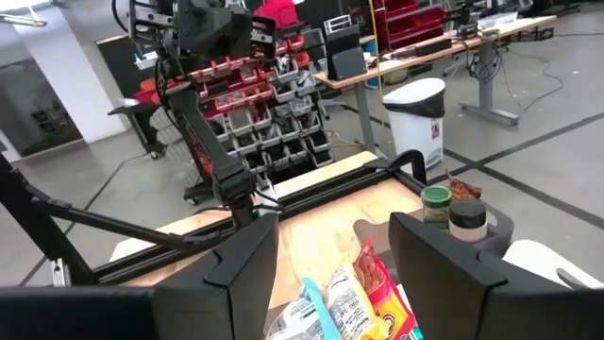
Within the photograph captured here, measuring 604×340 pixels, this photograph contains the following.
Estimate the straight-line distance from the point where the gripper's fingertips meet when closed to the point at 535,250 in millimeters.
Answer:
382

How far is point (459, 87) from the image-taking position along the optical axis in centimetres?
369.8

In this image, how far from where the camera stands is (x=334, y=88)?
2.174 m

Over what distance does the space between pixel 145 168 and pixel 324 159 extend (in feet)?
9.018

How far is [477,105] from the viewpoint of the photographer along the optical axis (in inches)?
119.23

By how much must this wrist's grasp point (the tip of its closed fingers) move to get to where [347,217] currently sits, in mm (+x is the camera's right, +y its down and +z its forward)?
(83, 78, 539)

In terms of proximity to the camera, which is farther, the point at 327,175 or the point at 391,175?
the point at 327,175

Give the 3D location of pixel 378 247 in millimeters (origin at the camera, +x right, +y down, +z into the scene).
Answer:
(128, 129, 519)

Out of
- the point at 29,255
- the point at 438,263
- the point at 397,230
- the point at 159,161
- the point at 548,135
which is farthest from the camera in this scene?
the point at 159,161

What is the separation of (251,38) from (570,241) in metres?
1.778

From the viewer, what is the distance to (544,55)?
389.6 centimetres

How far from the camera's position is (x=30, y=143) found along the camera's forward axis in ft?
15.508

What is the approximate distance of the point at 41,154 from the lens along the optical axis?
4.946 metres

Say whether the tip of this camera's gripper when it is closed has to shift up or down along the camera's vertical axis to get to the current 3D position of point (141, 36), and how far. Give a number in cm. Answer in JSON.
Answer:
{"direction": "up", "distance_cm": 17.0}

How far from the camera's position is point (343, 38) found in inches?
83.33

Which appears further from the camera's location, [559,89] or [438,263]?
[559,89]

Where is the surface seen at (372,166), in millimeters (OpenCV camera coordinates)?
(173, -13, 769)

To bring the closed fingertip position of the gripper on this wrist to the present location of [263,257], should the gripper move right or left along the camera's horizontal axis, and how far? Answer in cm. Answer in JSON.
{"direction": "left", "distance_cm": 2.1}

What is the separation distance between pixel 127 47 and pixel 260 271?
4.582 m

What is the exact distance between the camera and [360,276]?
37.7 cm

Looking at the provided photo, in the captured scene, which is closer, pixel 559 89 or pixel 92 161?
pixel 559 89

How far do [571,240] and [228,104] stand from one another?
2129mm

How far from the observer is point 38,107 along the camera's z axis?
4.594m

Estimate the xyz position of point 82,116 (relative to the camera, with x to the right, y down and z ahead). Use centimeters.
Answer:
(-351.5, -88.0, 480.2)

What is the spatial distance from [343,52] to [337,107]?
2066 millimetres

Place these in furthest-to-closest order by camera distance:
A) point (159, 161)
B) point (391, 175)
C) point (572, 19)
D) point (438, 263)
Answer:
point (572, 19), point (159, 161), point (391, 175), point (438, 263)

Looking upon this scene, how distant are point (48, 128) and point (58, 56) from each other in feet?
3.730
